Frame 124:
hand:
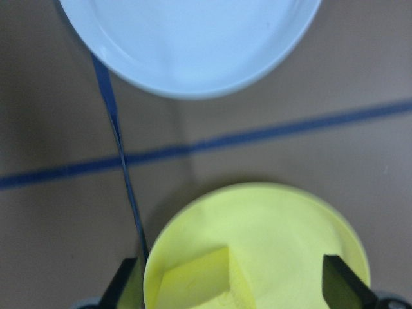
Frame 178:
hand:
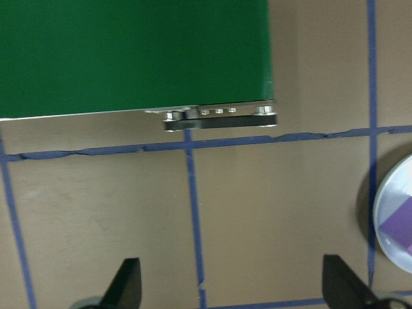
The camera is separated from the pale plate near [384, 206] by forty centimetres.
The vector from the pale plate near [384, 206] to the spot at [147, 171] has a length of thirty-two centimetres.
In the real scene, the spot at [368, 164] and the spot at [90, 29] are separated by thirty-seven centimetres, point to point.
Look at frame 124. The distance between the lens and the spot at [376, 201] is twenty-six centimetres.
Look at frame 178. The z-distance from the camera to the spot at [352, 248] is forty-two centimetres.
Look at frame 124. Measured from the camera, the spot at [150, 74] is twenty-three centimetres away.
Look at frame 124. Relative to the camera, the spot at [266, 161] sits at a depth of twenty-five centimetres.
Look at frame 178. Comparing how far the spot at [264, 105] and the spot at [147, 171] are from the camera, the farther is the spot at [147, 171].
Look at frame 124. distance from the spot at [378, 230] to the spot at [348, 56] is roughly fifteen centimetres
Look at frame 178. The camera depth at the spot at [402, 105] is thirty-eight centimetres.
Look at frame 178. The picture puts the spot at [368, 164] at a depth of forty centimetres.
